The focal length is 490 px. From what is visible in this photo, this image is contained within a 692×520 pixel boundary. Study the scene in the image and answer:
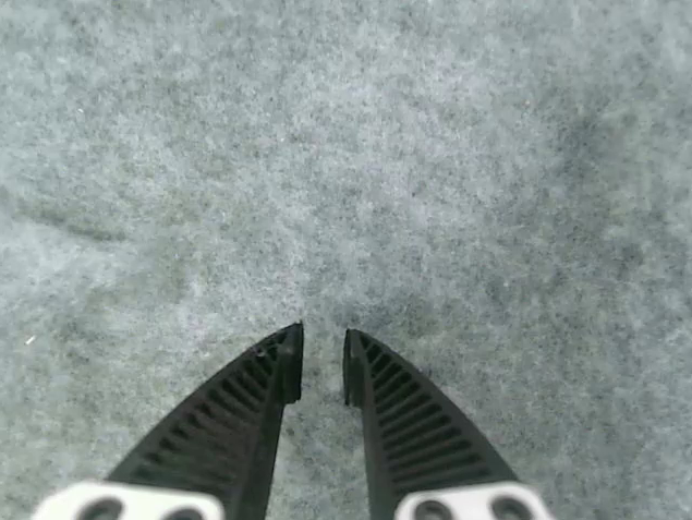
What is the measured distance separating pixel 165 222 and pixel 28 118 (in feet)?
0.171

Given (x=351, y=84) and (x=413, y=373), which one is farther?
(x=351, y=84)

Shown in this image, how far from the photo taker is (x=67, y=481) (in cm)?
13.6

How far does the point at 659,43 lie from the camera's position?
0.483 feet

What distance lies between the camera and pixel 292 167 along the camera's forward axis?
5.71 inches

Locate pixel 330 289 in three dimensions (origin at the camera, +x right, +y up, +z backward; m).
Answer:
(-0.004, -0.008, -0.141)

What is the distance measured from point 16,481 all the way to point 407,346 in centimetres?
11.4

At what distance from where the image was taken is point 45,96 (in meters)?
0.149

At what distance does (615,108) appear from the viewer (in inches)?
5.71

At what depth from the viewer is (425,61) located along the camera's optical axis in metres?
0.148

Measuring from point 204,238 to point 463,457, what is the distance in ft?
0.307

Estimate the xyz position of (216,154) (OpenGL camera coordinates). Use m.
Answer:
(-0.038, 0.031, -0.146)

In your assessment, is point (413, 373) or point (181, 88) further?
point (181, 88)

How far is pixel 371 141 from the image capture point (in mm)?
145

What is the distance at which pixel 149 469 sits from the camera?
8.0 cm

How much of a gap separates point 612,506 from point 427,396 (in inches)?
2.97

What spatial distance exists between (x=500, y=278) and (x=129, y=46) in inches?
5.13

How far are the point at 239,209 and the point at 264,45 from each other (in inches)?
2.00

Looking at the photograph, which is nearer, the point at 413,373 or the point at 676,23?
the point at 413,373

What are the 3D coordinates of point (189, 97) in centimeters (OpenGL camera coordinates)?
(-4.7, 4.8, -14.8)

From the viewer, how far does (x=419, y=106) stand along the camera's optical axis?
0.480 feet
